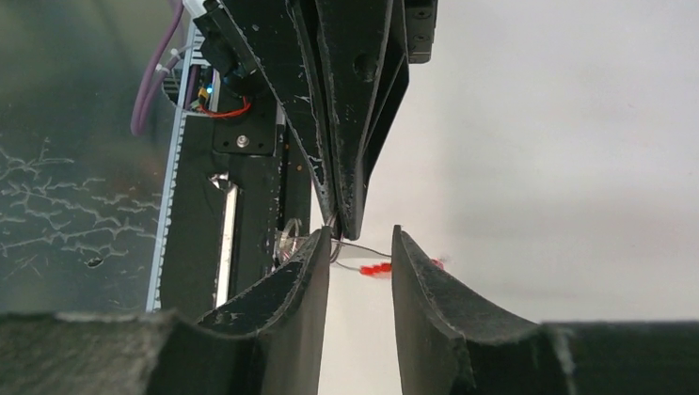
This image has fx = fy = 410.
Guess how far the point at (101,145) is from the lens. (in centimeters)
Approximately 46.8 centimeters
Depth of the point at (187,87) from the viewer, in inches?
Approximately 19.7 inches
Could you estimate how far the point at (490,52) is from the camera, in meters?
Approximately 0.564 meters
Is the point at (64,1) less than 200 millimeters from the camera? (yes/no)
No
